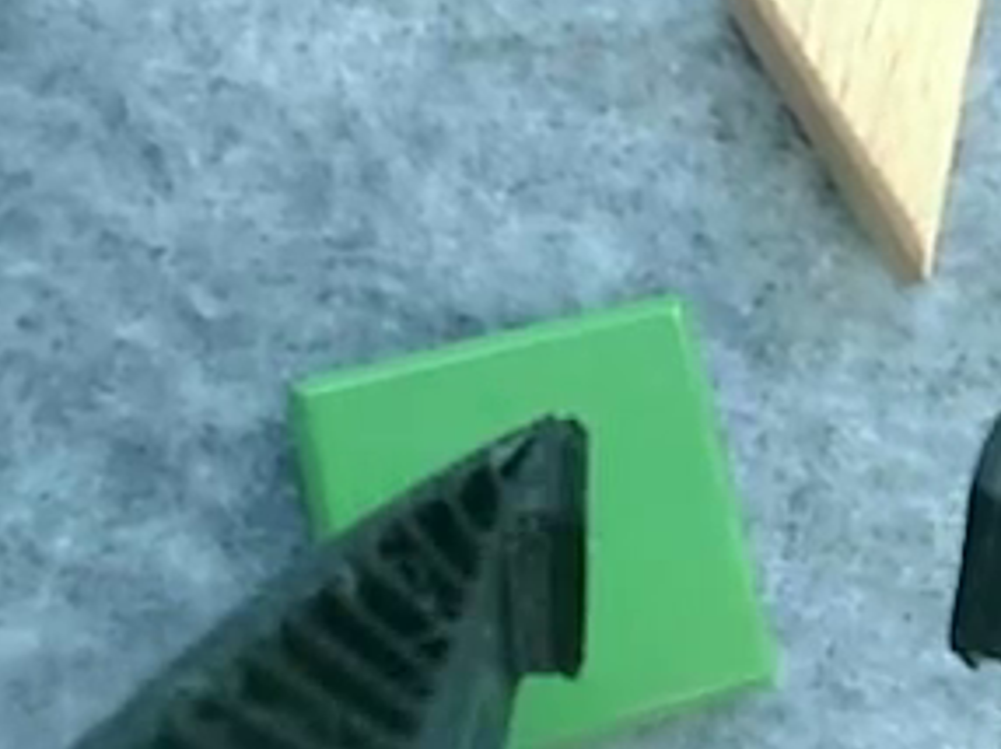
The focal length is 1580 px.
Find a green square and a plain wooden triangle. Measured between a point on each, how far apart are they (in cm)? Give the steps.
Green square: pixel (659, 537), depth ≈ 13.7 cm
Plain wooden triangle: pixel (883, 26), depth ≈ 15.0 cm
Gap in the image plane ≈ 5.0 cm
Depth gap = 15.0 - 13.7 = 1.3 cm
Total distance = √(gap in the image plane² + depth gap²) = √(5.0² + 1.3²) = 5.2 cm
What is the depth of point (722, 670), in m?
0.14
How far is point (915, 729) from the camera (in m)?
0.15
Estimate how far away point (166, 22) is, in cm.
14.5
